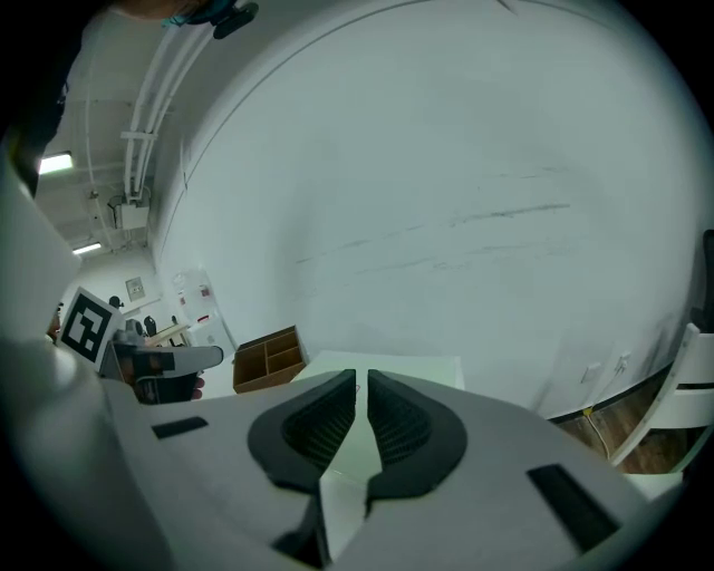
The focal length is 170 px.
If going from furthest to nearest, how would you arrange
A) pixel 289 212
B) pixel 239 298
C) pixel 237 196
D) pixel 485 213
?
pixel 239 298
pixel 237 196
pixel 289 212
pixel 485 213

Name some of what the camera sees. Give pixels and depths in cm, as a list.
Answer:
- folder [414,366]: 31.1 cm

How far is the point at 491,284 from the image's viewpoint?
450mm

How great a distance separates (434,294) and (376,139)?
1.810ft

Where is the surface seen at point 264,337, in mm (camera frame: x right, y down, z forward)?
(-297, 164, 482)

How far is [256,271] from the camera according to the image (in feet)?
2.810

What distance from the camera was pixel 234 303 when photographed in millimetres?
1073

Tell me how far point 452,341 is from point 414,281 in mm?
264

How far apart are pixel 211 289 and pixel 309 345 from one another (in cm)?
114.1

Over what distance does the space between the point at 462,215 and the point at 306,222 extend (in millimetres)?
562

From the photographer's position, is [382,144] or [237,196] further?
[237,196]

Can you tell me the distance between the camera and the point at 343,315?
0.701 meters

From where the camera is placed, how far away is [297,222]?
658mm

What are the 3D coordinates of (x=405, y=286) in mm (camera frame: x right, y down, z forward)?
(160, 2, 563)

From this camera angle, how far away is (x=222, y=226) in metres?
0.896

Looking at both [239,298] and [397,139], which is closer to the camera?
[397,139]

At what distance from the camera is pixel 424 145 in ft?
1.334

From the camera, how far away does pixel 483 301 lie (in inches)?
18.59
